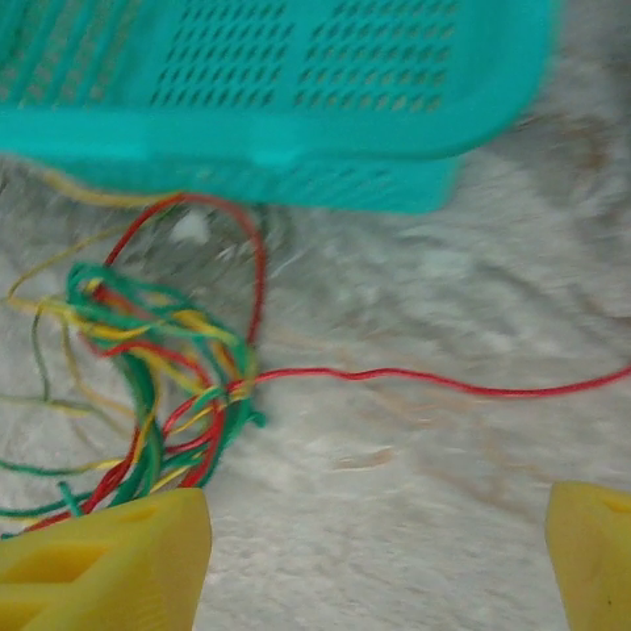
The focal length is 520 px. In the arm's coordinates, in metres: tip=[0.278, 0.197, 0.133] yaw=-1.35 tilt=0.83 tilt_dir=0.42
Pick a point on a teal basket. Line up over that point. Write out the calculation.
Teal basket: pixel (363, 134)
Going straight down, the gripper lands at: (441, 511)
Offset right in the picture ≈ -0.004 m
Offset up in the picture ≈ 0.092 m
Picture right, in the arm's axes = (cos(yaw), sin(yaw)) = (cos(-1.35), sin(-1.35)) = (0.219, -0.976)
Picture up, in the arm's axes = (-sin(yaw), cos(yaw)) = (0.976, 0.219)
Move = offset right · picture right + offset up · picture up = -0.004 · (0.219, -0.976) + 0.092 · (0.976, 0.219) = (0.089, 0.024) m
New position = tip + move = (0.278, 0.197) + (0.089, 0.024) = (0.367, 0.221) m
Distance to move = √(0.089² + 0.024²) = 0.092 m
Lined up before the move (within 0.02 m)? 0.092 ≥ 0.02, so no
